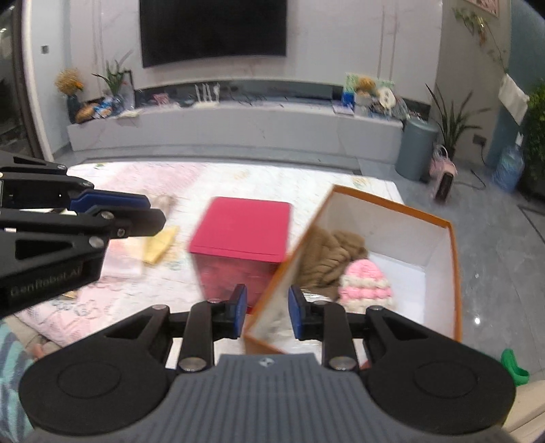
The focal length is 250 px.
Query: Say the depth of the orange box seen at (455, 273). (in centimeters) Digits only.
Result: 24.8
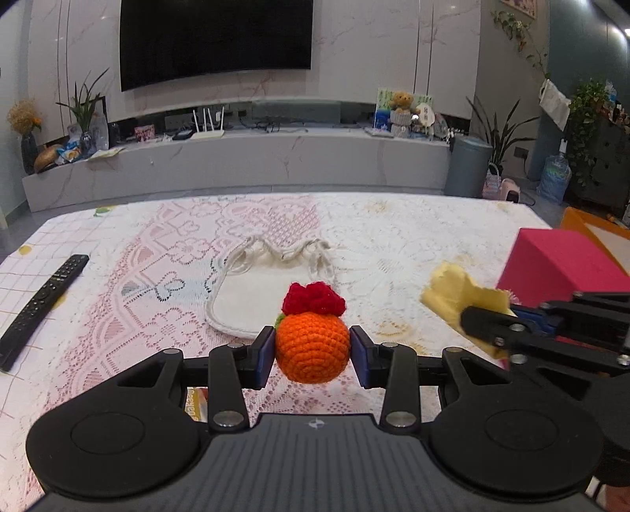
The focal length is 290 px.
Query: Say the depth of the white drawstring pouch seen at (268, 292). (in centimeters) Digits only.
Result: 31.4
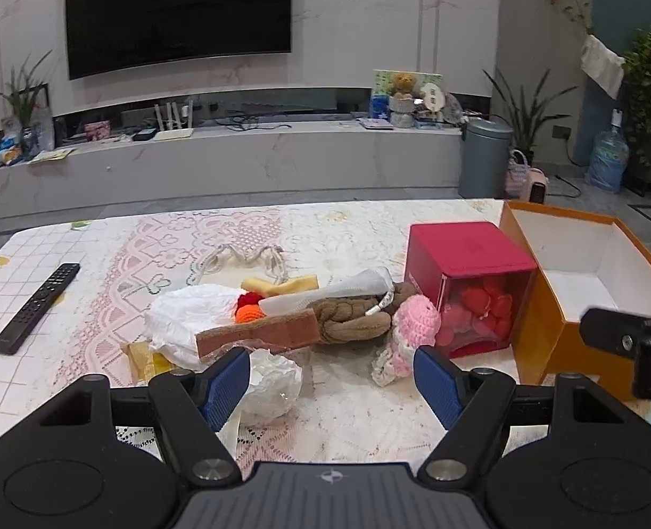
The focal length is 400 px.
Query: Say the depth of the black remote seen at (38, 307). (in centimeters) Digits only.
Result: 44.3
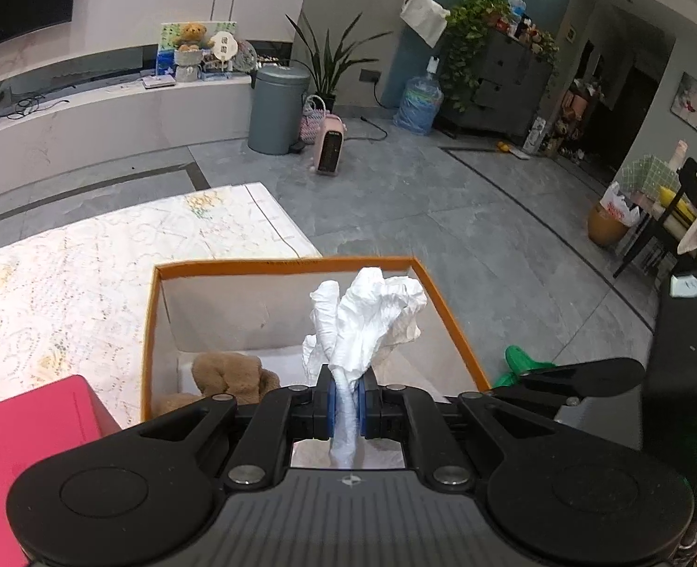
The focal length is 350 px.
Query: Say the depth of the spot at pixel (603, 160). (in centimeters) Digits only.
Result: 381.6
